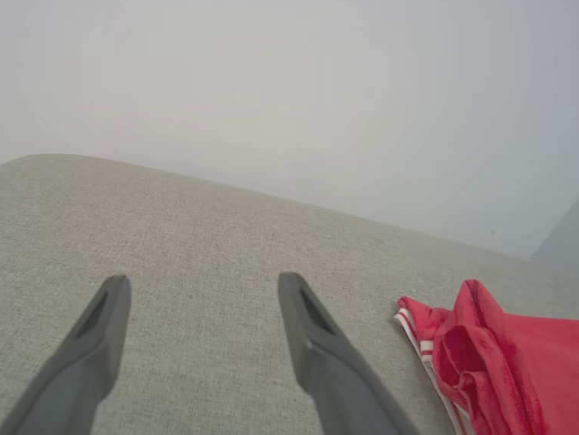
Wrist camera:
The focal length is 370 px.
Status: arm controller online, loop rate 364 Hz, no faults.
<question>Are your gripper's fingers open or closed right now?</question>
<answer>My gripper's fingers are open, with a gap between them.</answer>
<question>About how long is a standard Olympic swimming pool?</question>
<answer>An Olympic swimming pool is 50 metres long.</answer>
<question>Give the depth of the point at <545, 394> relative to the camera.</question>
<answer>Roughly 22.2 cm from the viewpoint.</answer>
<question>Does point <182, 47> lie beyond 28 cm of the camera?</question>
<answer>Yep</answer>
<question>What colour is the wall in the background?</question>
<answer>Pale grey or off-white</answer>
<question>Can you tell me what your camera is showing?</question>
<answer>I see my two gripper fingers over a grey fabric-covered surface, with a bundle of red cloth at the lower right and a plain pale wall behind.</answer>
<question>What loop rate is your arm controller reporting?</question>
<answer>The arm controller is reporting a loop rate of 364 Hz.</answer>
